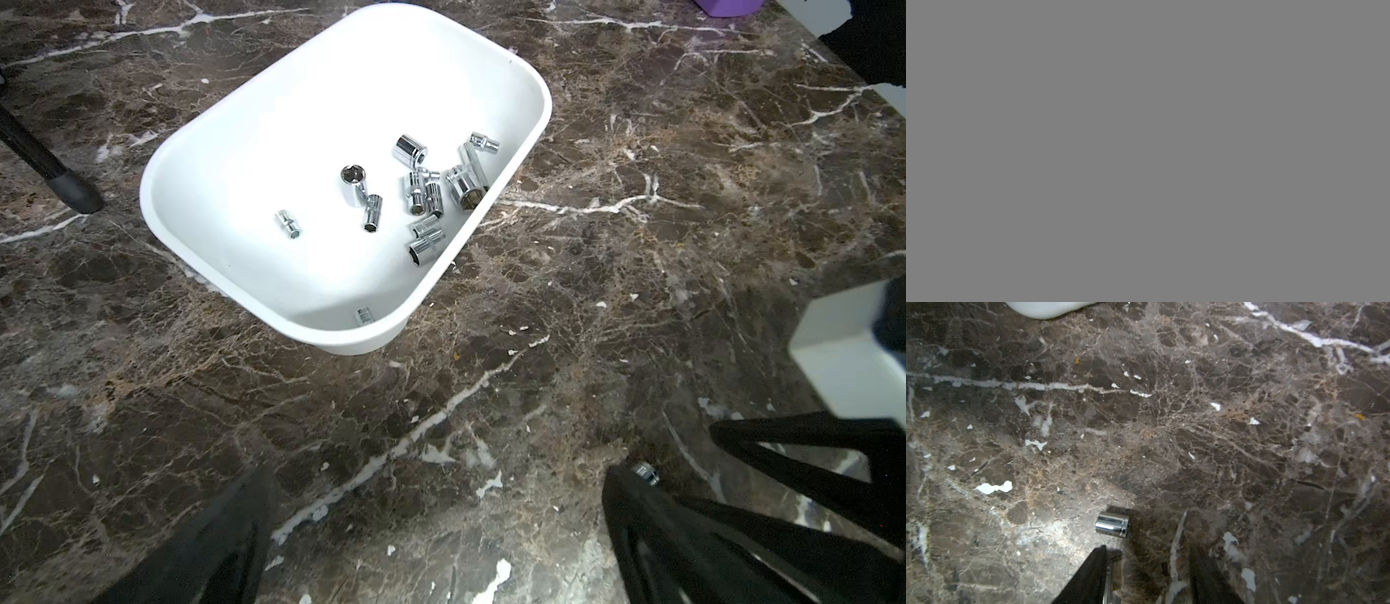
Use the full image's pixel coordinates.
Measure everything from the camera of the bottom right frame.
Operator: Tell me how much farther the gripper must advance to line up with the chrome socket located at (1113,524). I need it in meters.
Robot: 0.017 meters
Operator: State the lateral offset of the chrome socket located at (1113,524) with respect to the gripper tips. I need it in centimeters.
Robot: left by 2.2 centimeters
